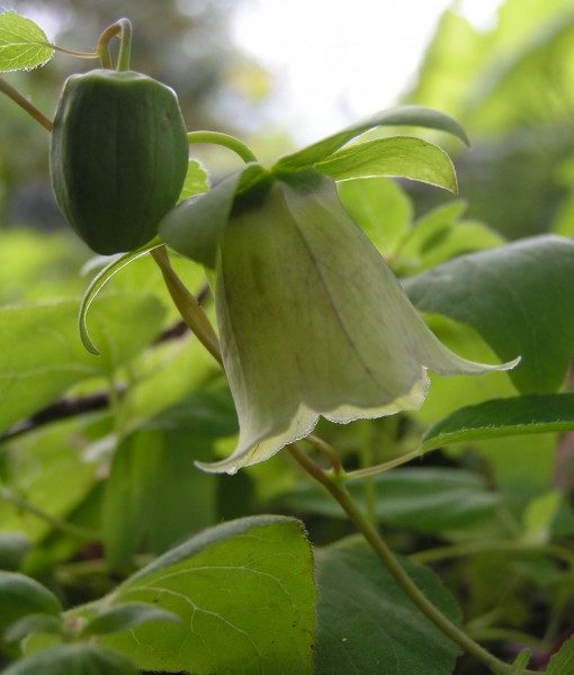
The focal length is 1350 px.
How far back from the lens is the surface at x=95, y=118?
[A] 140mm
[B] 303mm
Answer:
A
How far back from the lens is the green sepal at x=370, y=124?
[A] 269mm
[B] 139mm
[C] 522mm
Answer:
B
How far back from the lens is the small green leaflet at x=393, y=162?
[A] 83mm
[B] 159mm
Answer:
B
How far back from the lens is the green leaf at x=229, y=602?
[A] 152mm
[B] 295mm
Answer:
A
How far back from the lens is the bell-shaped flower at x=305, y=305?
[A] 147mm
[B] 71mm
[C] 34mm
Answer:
A
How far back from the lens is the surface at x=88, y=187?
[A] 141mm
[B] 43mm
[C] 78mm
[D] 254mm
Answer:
A
